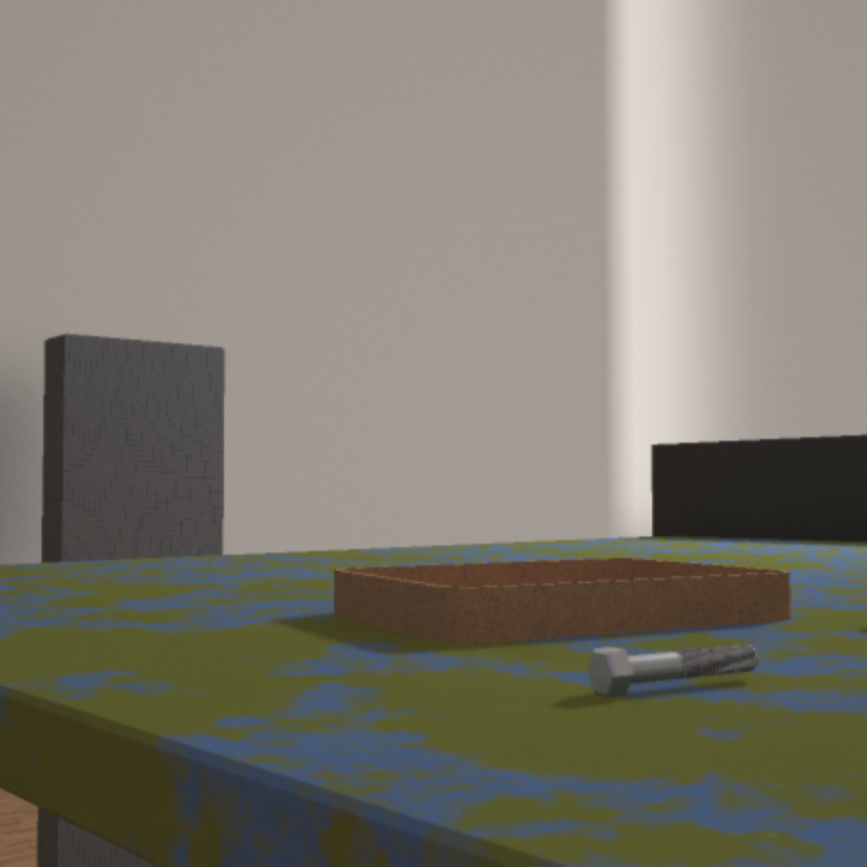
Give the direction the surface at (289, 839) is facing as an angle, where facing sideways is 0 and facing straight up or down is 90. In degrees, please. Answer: 0 deg
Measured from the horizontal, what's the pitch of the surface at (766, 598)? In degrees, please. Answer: 90 deg
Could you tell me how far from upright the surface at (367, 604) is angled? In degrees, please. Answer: 0 deg
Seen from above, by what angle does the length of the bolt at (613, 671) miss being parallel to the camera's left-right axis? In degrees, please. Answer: 26 deg
